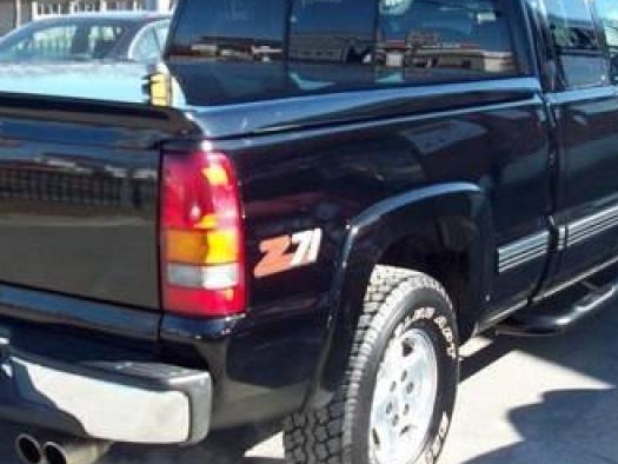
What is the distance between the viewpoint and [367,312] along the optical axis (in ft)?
11.8

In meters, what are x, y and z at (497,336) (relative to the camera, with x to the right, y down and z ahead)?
(1.00, 0.56, 6.04)

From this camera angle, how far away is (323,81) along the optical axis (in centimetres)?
440

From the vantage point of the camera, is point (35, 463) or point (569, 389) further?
point (569, 389)

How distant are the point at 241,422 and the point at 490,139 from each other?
160 centimetres

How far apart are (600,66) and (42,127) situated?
3.09 m

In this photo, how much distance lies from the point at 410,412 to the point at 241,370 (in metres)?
1.09

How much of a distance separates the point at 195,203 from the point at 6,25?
79990 millimetres

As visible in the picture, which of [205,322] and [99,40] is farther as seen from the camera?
[99,40]

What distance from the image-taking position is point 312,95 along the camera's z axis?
343 centimetres

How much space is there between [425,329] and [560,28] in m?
1.78

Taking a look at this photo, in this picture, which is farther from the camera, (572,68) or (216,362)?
(572,68)

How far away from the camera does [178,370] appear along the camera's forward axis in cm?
299

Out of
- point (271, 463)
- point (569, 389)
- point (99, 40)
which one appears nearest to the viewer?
point (271, 463)

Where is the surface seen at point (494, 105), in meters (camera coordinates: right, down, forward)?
(0.70, -0.48, 4.29)

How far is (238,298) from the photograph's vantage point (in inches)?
119

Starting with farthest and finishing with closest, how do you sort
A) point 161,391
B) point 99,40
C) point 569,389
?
1. point 99,40
2. point 569,389
3. point 161,391

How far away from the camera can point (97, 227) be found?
3.07 meters

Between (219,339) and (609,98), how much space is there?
9.57 ft

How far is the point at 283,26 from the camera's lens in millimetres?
5139

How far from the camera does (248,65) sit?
501 centimetres

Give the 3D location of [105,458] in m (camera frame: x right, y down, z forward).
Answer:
(-0.80, 0.89, 4.38)

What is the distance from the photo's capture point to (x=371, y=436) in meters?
3.71
